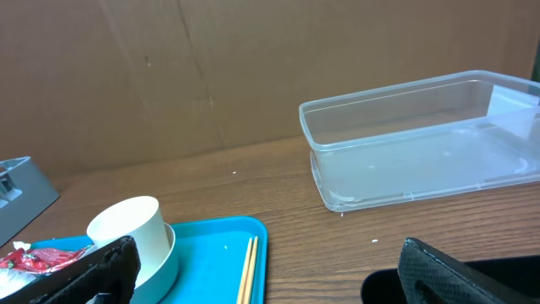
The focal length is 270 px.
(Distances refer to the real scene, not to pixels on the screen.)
Tell me the distance between point x=341, y=252 and point x=247, y=224.

12.8 centimeters

i need the depth for point x=205, y=105

60.7 centimeters

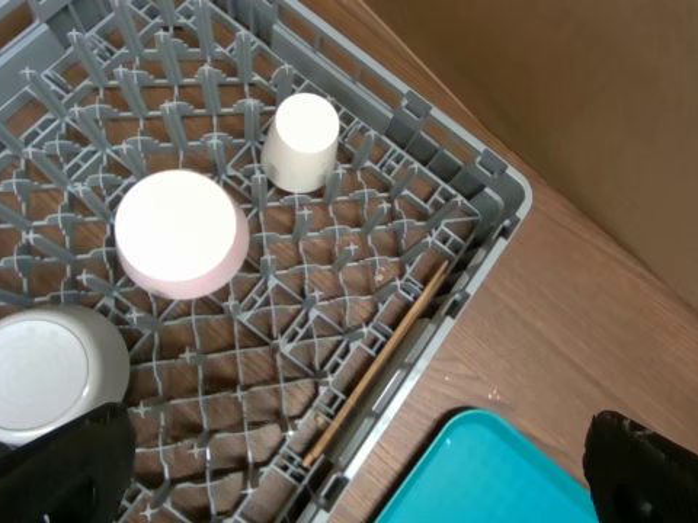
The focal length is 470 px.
Tell me the distance between point x=127, y=374 and point x=550, y=339.

44.8 centimeters

i need the depth for point x=127, y=374

40.5 centimeters

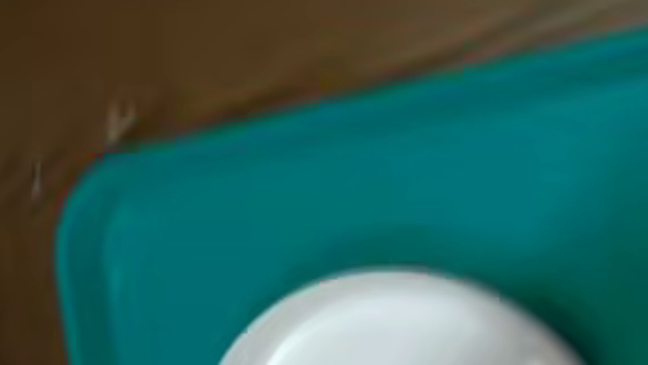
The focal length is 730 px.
Tell me the distance between point x=275, y=183 and point x=12, y=170.

14.6 centimeters

i need the depth for point x=538, y=266

28.1 centimeters

